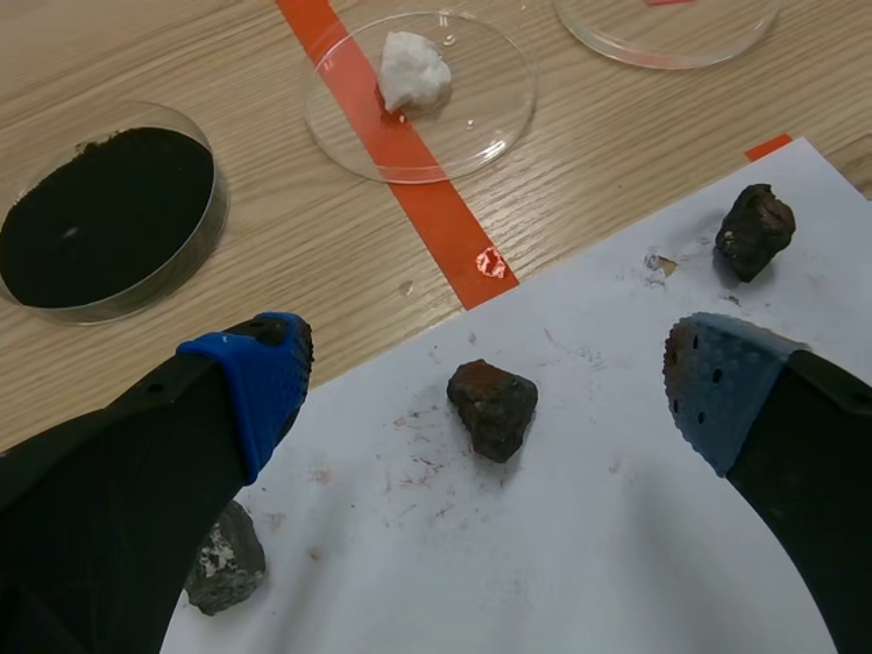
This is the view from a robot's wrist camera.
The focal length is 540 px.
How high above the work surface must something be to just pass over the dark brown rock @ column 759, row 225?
21 millimeters.
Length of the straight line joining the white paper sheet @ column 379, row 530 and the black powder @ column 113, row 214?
150 millimeters.
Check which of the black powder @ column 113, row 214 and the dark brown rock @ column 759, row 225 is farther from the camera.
The black powder.
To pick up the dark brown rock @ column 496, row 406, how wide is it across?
23 millimeters.
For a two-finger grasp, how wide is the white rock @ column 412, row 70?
27 millimeters.
